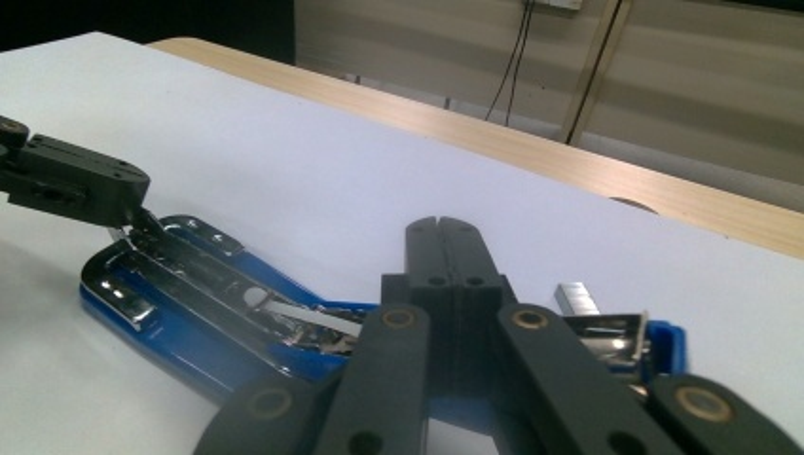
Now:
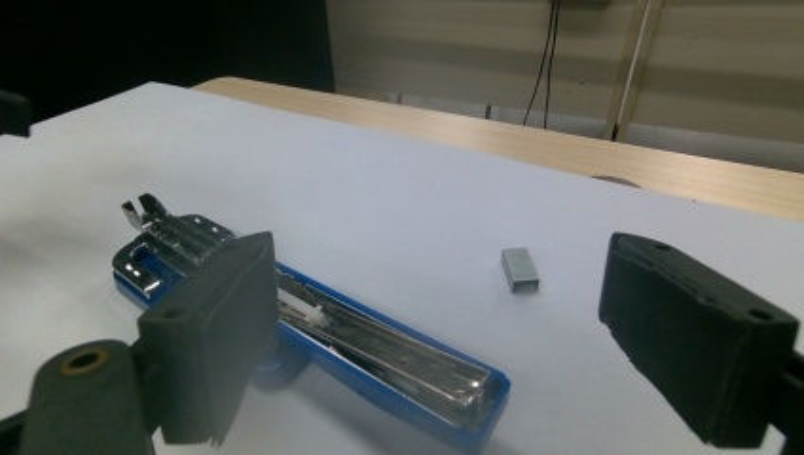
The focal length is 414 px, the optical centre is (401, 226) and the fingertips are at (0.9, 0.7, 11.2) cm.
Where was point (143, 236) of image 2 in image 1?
[122, 247]
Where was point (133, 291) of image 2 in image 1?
[113, 317]
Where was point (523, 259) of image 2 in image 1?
[584, 297]
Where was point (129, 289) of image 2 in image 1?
[107, 313]
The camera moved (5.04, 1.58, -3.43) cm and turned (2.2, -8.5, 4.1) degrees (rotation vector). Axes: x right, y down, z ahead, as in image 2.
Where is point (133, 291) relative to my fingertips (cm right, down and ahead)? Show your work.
Same point in image 1: (113, 317)
Lens distortion: small
With the camera's turn undone = (113, 317) rotated by (-2.2, 8.5, -4.1) degrees = (201, 342)
Parallax in x = 201 - 133 = 68 px
Pixels from centre = 201 - 401 = -200 px
Depth = (focal length * move right - pixels from centre * move ahead) / parallax = (414 * 5.04 - (-200) * (-3.43)) / 68 = (2086.56 - 686) / 68 = 1400.56 / 68 = 20.6 cm
Right of the camera ≈ -13.5 cm
Down from the camera ≈ 3.2 cm
From the fingertips = (right, down, depth) - fingertips = (-13.5, 3.2, 20.6) - (0.9, 0.7, 11.2) = (-14.4, 2.5, 9.4) cm
Is that point where the fingertips would close? no
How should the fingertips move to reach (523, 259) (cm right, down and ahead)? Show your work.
Same point in image 1: (584, 297)
Lens distortion: small
With the camera's turn undone = (584, 297) rotated by (-2.2, 8.5, -4.1) degrees = (671, 303)
Parallax in x = 671 - 523 = 148 px
Pixels from centre = 671 - 401 = 270 px
Depth = (focal length * move right - pixels from centre * move ahead) / parallax = (414 * 5.04 - 270 * (-3.43)) / 148 = (2086.56 - (-926.1)) / 148 = 3012.66 / 148 = 20.4 cm
Right of the camera = (x - centre x) * depth / focal length = (523 - 401) * 20.4 / 414 = 6.0 cm
Down from the camera = (y - centre y) * depth / focal length = (259 - 226) * 20.4 / 414 = 1.6 cm
From the fingertips = (right, down, depth) - fingertips = (6.0, 1.6, 20.4) - (0.9, 0.7, 11.2) = (5.1, 0.9, 9.2) cm
Is that point where the fingertips would close? no
